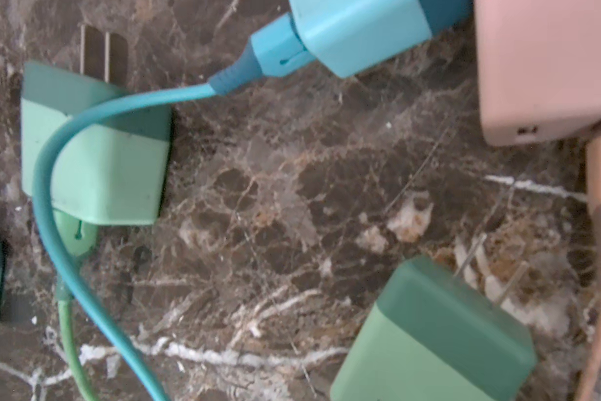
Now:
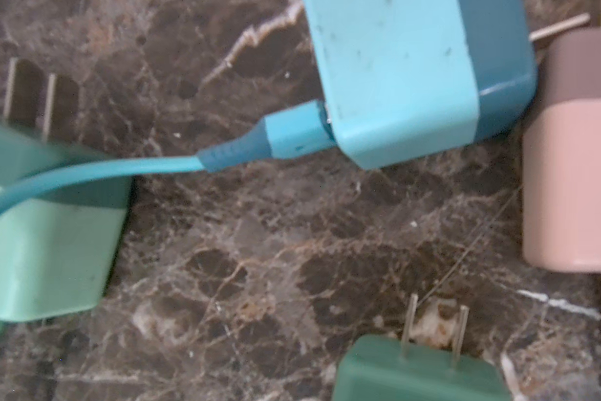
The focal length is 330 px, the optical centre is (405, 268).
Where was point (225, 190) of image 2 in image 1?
[237, 118]
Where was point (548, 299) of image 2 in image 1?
[515, 181]
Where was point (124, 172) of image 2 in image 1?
[159, 101]
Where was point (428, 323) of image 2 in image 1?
[405, 215]
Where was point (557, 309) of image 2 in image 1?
[523, 190]
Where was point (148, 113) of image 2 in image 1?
[179, 62]
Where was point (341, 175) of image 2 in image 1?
[326, 90]
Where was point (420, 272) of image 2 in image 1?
[396, 169]
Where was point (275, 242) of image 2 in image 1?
[278, 157]
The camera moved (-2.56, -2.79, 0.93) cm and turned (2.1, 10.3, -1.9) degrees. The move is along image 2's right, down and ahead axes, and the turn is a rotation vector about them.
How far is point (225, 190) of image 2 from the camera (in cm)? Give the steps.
Match in image 1: (237, 118)
Lens distortion: small, but non-square pixels can throw off triangulation
Depth by eye ≈ 10.1 cm
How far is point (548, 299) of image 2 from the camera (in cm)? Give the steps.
Match in image 1: (515, 181)
Lens distortion: small
With the camera's turn undone = (515, 181) rotated by (-2.1, -10.3, 1.9) degrees = (454, 200)
Parallax in y = 200 − 299 = -99 px
Pixels from centre = 200 − 268 = -68 px
Depth = (focal length × move down − pixels from centre × move ahead) / parallax = (330 × (-2.79) − (-68) × 0.93) / (-99) = (-920.7 − (-63.24)) / (-99) = -857.46 / (-99) = 8.7 cm
